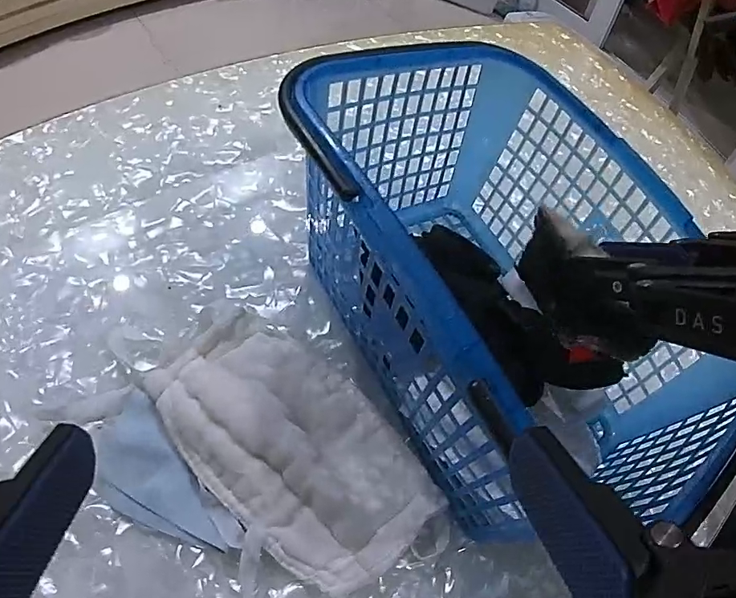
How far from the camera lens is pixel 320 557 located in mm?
232

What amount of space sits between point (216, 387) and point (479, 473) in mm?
142

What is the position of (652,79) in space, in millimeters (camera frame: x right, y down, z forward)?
(634, -455, 857)

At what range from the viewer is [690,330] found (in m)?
0.136

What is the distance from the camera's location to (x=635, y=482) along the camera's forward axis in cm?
21.0

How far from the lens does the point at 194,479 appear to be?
9.10 inches

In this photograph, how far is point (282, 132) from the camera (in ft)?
1.309

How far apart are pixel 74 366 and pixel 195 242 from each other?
0.390 feet

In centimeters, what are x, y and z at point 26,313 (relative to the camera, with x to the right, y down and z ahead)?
(-22.2, 1.1, 26.5)

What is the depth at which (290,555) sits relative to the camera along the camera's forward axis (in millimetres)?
230

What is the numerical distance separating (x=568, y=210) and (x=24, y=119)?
4.025 feet

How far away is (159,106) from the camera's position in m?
0.392

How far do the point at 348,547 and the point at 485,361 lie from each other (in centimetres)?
14.4

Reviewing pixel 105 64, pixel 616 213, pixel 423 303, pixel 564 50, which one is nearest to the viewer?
pixel 423 303

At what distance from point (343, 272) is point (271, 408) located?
3.24 inches

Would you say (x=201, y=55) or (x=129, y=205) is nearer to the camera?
(x=129, y=205)

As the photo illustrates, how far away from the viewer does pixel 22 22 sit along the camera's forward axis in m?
1.021

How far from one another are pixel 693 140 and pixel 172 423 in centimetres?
73.3

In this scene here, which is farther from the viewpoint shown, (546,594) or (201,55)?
(201,55)

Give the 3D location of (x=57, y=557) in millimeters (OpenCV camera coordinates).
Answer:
(-159, 142, 197)

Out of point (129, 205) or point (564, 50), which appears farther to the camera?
point (564, 50)

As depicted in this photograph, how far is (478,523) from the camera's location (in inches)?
9.08

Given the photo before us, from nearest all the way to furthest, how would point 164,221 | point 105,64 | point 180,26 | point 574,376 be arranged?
point 574,376 → point 164,221 → point 105,64 → point 180,26
